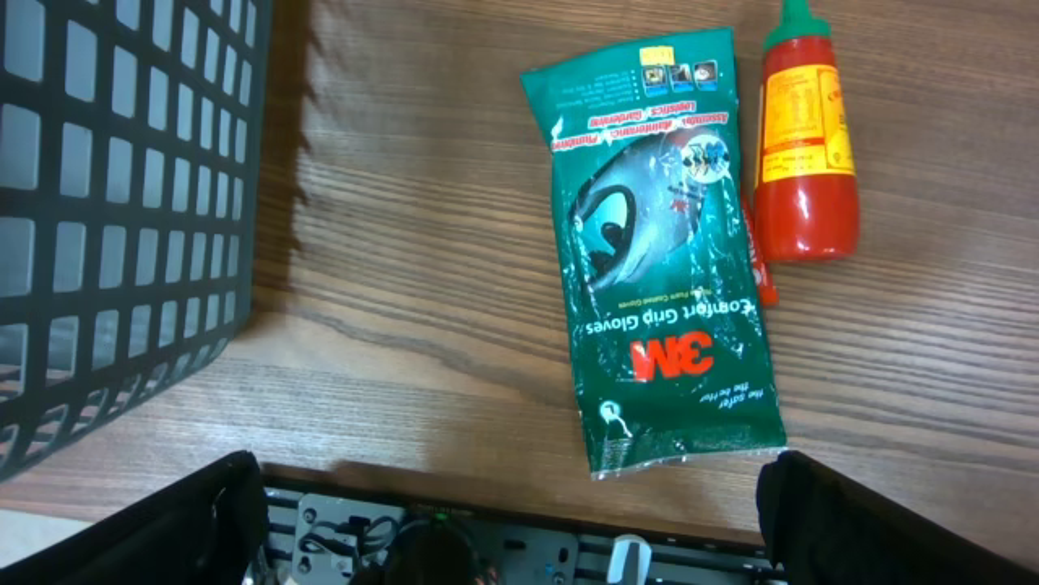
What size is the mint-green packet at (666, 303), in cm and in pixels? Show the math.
Physical span ≈ 28.2 cm
Edge pixels: (625, 44), (691, 454)
Apparent span = √((691 - 625)² + (454 - 44)²) = 415 px
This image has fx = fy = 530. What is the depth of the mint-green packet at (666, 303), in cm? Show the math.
Depth = focal length × physical span / apparent span = 530 × 28.2 / 415 = 36.0 cm
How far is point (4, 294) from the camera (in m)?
0.17
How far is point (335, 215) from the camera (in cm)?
38.2
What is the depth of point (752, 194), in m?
0.37
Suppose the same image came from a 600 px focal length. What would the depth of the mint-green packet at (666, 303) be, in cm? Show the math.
Depth = focal length × physical span / apparent span = 600 × 28.2 / 415 = 40.8 cm
